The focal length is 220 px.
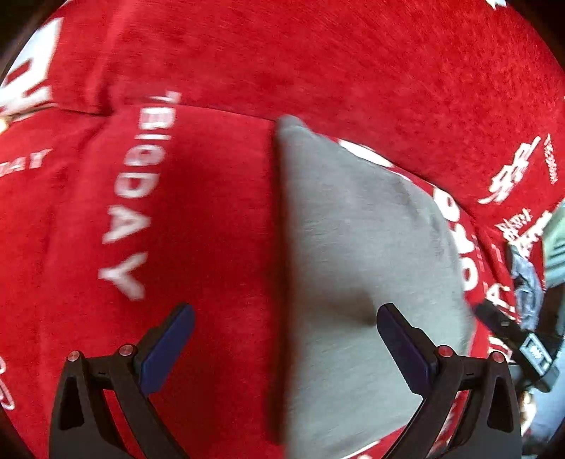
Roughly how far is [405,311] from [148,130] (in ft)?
0.918

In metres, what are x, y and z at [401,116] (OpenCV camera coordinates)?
(0.125, -0.133, 0.180)

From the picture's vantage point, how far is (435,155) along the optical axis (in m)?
0.226

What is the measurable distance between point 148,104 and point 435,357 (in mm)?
304

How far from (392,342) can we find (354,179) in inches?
5.43

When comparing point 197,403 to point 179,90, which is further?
point 179,90

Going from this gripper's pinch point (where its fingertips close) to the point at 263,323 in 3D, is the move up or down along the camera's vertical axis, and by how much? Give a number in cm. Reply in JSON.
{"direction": "down", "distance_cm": 2.5}

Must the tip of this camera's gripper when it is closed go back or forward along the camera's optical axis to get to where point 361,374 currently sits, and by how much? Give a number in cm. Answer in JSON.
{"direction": "back", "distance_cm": 2.8}

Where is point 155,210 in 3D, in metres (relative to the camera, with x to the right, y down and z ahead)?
(-0.101, -0.024, 0.149)

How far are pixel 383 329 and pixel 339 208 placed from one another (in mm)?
88

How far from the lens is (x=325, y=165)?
0.170 meters

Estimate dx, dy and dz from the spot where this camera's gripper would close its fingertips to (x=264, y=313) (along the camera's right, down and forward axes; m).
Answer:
(-0.014, 0.018, 0.020)

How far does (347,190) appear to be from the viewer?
6.49 inches

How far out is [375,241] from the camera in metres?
0.147

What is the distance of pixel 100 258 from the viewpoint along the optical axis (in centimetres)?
12.1

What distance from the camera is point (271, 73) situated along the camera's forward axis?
5.82 inches

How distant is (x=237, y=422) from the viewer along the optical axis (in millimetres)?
113

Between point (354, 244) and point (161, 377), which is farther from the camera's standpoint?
point (354, 244)

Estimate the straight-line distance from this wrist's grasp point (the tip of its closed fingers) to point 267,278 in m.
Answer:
0.033

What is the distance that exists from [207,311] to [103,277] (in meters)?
0.085

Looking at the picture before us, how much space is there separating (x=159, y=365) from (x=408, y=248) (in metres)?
0.184

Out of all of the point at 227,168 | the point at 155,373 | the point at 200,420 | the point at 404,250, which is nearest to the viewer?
the point at 155,373

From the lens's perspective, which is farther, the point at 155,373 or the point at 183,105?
the point at 183,105

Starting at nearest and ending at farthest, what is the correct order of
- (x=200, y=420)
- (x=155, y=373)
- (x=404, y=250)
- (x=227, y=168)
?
(x=155, y=373) → (x=200, y=420) → (x=404, y=250) → (x=227, y=168)

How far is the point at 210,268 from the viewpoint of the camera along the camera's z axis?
0.149m

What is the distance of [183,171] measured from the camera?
168mm

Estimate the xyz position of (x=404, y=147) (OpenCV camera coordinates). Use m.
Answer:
(0.151, -0.118, 0.226)
